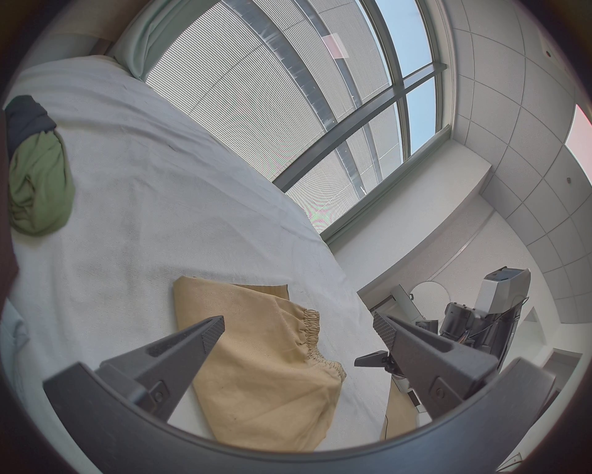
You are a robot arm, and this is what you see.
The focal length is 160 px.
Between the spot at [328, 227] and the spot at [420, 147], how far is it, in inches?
69.1 inches.
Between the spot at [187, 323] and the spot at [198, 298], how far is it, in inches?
1.3 inches.
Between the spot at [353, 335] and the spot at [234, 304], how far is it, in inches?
18.6 inches.
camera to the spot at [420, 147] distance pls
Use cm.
167.1 centimetres.
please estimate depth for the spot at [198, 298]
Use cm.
15.6 centimetres.
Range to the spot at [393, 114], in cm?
131.8 centimetres.
